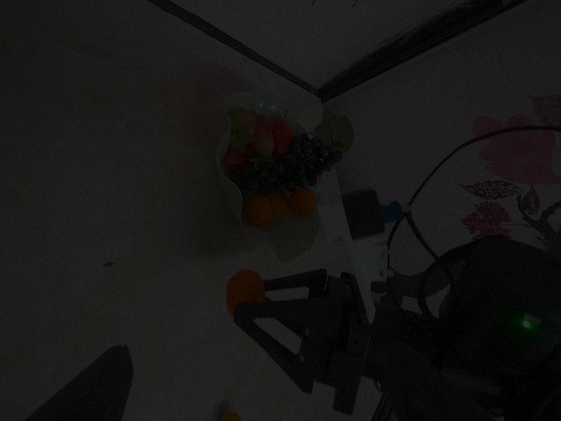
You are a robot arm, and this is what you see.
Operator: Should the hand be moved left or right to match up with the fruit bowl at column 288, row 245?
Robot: right
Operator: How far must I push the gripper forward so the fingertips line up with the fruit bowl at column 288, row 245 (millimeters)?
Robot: 258 mm
